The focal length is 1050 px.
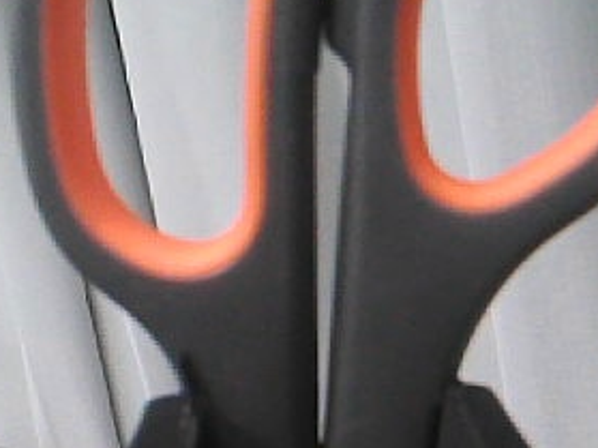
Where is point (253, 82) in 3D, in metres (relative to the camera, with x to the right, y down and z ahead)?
(-0.005, -0.015, 0.112)

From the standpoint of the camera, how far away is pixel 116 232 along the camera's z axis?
0.369 feet

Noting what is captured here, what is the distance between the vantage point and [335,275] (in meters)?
0.117

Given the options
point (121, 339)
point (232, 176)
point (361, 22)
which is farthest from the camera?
point (121, 339)

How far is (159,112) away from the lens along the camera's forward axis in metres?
0.519

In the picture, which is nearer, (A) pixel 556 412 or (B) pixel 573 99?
(B) pixel 573 99

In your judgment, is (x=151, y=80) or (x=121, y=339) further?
(x=121, y=339)

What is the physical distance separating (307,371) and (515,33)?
0.304 m

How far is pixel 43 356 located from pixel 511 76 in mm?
360

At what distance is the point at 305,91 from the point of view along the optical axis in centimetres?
10.9

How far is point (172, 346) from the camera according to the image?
11.4 cm

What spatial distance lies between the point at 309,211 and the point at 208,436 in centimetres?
2.6

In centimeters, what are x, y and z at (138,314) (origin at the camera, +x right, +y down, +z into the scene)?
(-1.7, 1.0, 11.5)

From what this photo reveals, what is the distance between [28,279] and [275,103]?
539mm

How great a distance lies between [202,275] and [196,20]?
15.53 inches

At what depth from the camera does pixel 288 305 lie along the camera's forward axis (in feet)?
0.367

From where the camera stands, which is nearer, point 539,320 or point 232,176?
point 539,320

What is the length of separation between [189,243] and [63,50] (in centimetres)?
2.5

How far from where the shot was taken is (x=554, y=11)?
1.272ft

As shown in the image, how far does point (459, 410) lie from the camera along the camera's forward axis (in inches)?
4.18

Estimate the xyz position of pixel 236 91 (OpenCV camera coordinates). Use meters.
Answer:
(-0.029, -0.063, 0.492)

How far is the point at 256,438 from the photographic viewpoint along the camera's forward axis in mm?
115

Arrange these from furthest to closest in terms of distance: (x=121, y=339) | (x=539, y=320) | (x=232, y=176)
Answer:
(x=121, y=339)
(x=232, y=176)
(x=539, y=320)
